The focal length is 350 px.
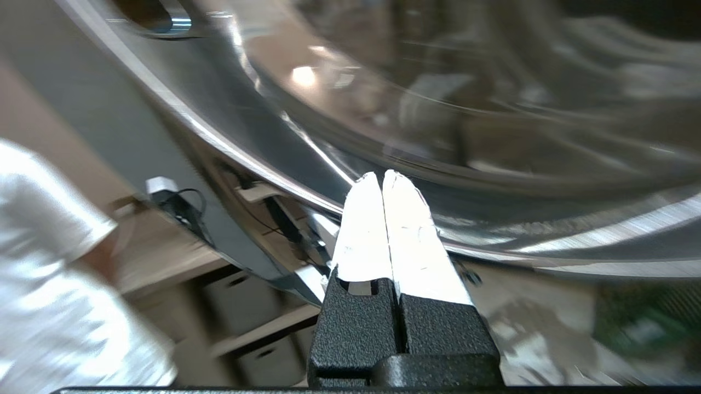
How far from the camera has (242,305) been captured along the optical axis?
4.789ft
